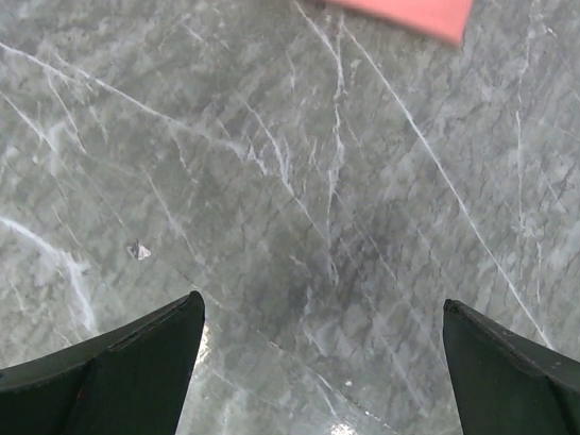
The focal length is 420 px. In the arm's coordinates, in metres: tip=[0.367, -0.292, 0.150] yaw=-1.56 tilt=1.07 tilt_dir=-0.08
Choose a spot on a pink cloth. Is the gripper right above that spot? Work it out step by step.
Pink cloth: at (440, 18)
Where the gripper would land: (298, 319)
Gap right in the image ≈ 0.104 m
Gap up in the image ≈ 0.235 m
Image right, in the arm's axes = (cos(yaw), sin(yaw)) = (cos(-1.56), sin(-1.56)) = (0.011, -1.000)
Image up, in the arm's axes = (-sin(yaw), cos(yaw)) = (1.000, 0.011)
Move = gap right × image right + gap up × image up = 0.104 × (0.011, -1.000) + 0.235 × (1.000, 0.011) = (0.236, -0.101) m
Goal = tip + move = (0.367, -0.292) + (0.236, -0.101) = (0.603, -0.393) m
Length of the move = √(0.236² + (-0.101)²) = 0.257 m
Lined up (within 0.02 m)? 0.257 ≥ 0.02, so no
